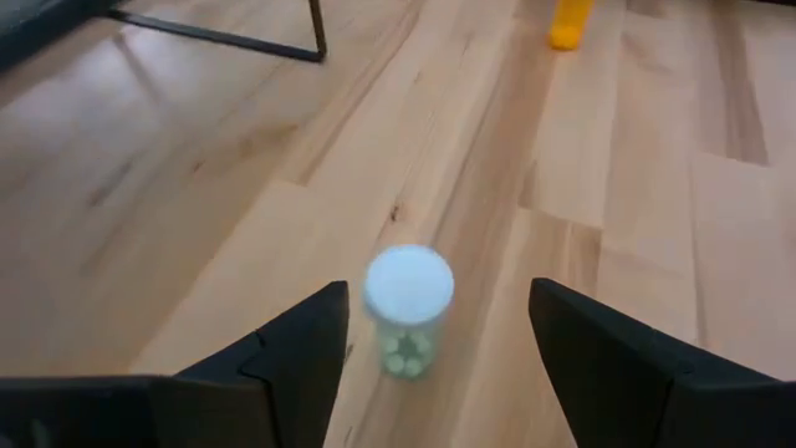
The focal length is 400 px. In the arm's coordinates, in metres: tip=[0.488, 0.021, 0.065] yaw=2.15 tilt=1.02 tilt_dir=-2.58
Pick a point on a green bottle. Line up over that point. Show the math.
Green bottle: pixel (409, 312)
Where the gripper would land: (437, 309)
Error right in the image ≈ -0.008 m
Error up in the image ≈ -0.001 m
Image right, in the arm's axes = (cos(yaw), sin(yaw)) = (cos(2.15), sin(2.15)) = (-0.547, 0.837)
Image up, in the arm's axes = (-sin(yaw), cos(yaw)) = (-0.837, -0.547)
Move = error right * image right + error up * image up = -0.008 * (-0.547, 0.837) + (-0.001) * (-0.837, -0.547) = (0.005, -0.006) m
Goal = tip + move = (0.488, 0.021) + (0.005, -0.006) = (0.493, 0.015) m
Length of the move = sqrt(0.005^2 + (-0.006)^2) = 0.008 m
Lined up before moving (within 0.02 m)? 0.008 < 0.02, so yes
